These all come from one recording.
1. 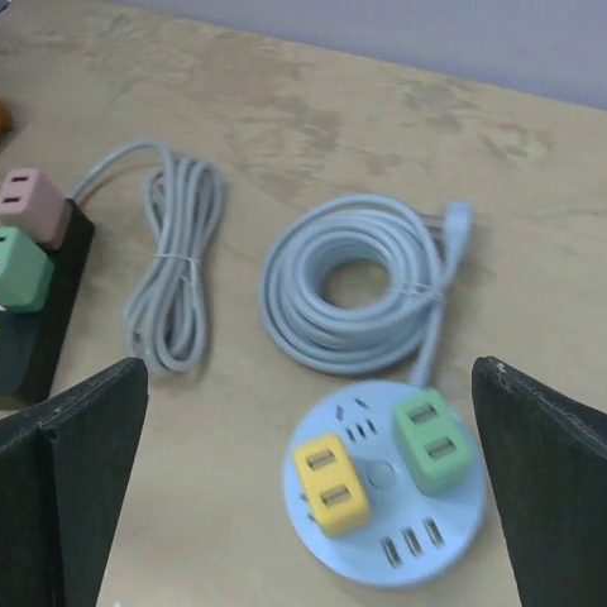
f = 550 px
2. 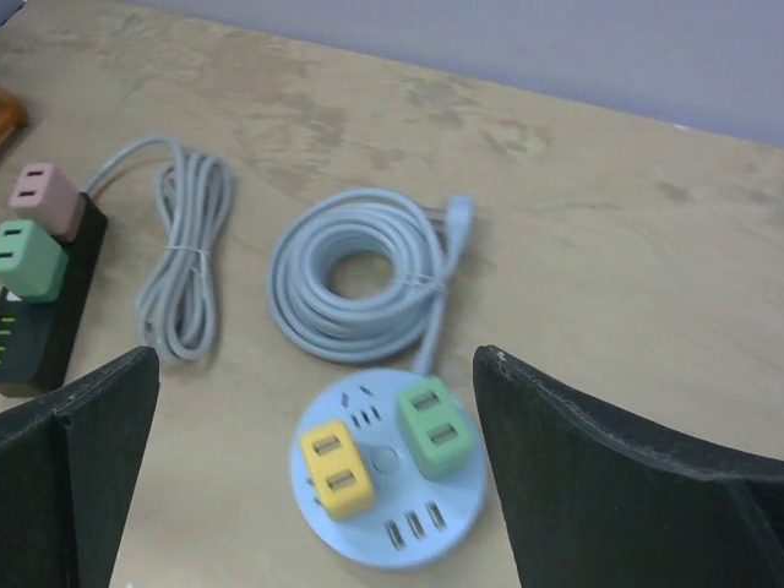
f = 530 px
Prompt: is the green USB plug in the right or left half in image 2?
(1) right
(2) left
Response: (2)

